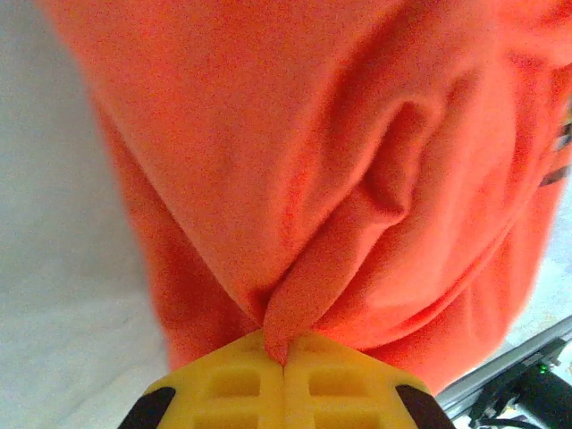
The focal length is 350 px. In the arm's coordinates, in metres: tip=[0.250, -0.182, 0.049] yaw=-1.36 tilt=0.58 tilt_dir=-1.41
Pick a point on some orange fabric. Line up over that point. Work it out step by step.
Orange fabric: pixel (332, 164)
Going straight down, the gripper lands at: (254, 314)
Gap right in the picture ≈ 0.020 m
Gap up in the picture ≈ 0.045 m
Picture right, in the arm's axes = (cos(yaw), sin(yaw)) = (cos(-1.36), sin(-1.36)) = (0.209, -0.978)
Picture up, in the arm's axes = (-sin(yaw), cos(yaw)) = (0.978, 0.209)
Move = gap right × picture right + gap up × picture up = 0.020 × (0.209, -0.978) + 0.045 × (0.978, 0.209) = (0.048, -0.010) m
New position = tip + move = (0.250, -0.182) + (0.048, -0.010) = (0.298, -0.192) m
Length of the move = √(0.048² + (-0.010)²) = 0.049 m
Lined up before the move (within 0.02 m)? 0.049 ≥ 0.02, so no
